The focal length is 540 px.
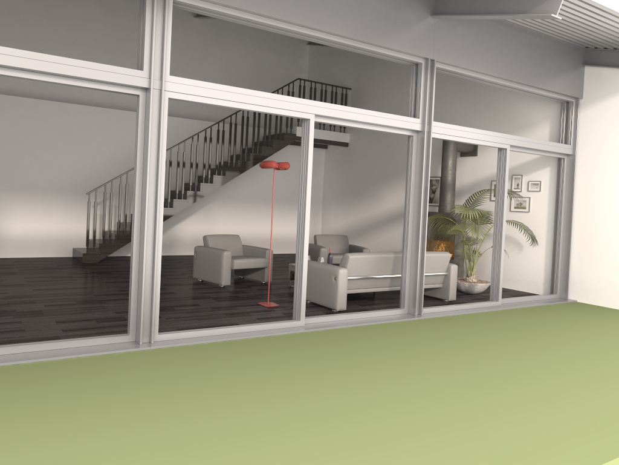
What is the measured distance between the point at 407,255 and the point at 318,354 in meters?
2.24

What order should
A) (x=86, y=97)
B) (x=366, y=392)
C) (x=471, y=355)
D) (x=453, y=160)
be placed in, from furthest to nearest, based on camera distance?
(x=86, y=97), (x=453, y=160), (x=471, y=355), (x=366, y=392)

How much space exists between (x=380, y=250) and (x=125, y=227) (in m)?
5.39

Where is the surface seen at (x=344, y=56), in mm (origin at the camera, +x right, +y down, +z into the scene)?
(872, -3820, 13212)

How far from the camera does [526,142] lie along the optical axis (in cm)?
749

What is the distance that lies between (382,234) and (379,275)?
507 centimetres

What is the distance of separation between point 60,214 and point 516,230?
333 inches

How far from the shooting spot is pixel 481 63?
6832 mm

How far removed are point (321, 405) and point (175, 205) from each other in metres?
7.83

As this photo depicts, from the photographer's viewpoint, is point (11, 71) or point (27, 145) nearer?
point (11, 71)

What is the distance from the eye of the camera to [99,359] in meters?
4.19

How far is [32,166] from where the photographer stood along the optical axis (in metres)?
10.1

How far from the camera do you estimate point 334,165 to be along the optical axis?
44.1 feet

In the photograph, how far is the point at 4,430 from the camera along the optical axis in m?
2.90

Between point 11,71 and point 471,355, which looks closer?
point 11,71

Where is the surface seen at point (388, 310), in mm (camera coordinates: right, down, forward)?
(930, 1168, 6318)

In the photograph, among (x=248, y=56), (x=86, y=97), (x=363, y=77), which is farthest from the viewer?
(x=248, y=56)

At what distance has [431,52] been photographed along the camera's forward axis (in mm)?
6342

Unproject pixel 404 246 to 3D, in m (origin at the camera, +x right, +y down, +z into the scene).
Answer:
(1.15, 0.42, 6.51)

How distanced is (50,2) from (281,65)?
5561mm

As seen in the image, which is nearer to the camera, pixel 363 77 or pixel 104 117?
pixel 104 117

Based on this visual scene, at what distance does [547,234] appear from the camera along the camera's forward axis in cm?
855

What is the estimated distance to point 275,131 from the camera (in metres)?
11.9
